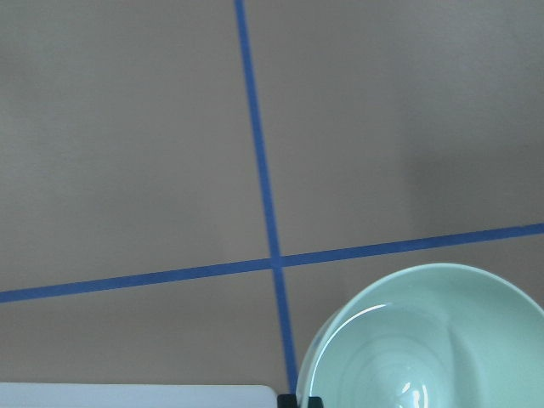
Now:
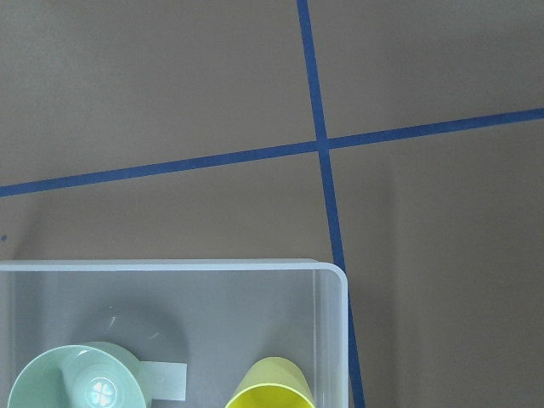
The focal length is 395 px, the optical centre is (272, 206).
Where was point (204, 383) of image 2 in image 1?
out of view
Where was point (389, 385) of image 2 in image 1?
out of view
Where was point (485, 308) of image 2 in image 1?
out of view
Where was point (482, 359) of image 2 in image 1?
out of view
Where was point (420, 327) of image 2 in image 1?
out of view
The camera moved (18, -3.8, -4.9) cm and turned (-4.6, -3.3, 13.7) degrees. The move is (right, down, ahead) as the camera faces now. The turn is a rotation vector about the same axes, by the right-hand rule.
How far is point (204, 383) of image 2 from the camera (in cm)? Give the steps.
Same point in image 1: out of view, so can't triangulate
Depth by eye ≈ 36.2 cm
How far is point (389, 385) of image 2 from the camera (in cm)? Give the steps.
Same point in image 1: out of view, so can't triangulate
Depth by eye ≈ 35.4 cm
